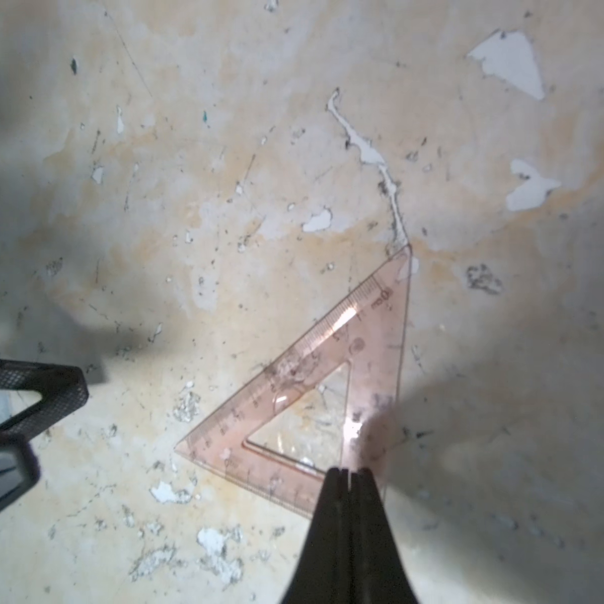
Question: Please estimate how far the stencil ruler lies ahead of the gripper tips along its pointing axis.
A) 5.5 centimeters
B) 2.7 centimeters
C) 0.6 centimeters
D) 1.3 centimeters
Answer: B

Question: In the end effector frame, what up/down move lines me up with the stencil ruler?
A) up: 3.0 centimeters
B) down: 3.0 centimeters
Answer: A

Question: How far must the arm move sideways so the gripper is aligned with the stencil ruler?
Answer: right: 0.4 centimeters

